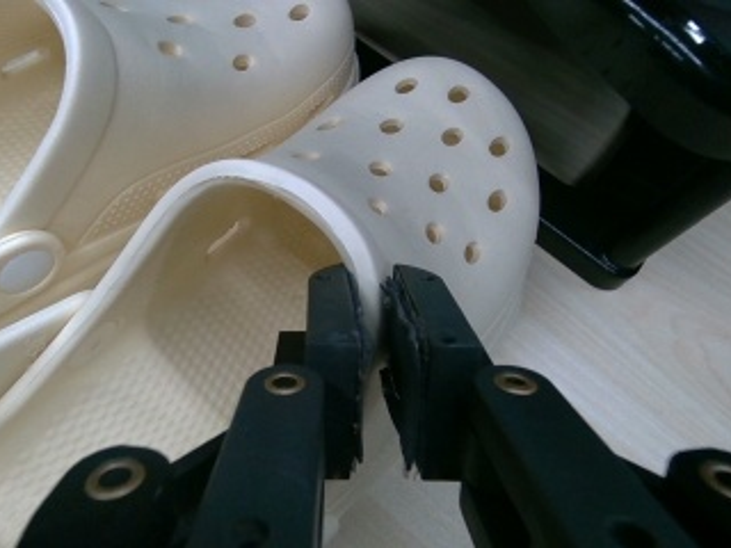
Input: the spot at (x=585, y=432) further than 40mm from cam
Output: Yes.
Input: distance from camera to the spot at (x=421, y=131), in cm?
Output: 16.5cm from the camera.
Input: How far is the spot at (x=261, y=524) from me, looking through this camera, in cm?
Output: I'd say 4.9cm.
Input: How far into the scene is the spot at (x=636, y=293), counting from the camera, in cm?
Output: That's 23.7cm.
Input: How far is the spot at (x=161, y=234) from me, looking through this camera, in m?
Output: 0.117m from the camera.
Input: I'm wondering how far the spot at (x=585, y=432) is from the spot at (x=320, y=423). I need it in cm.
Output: That's roughly 3.3cm.
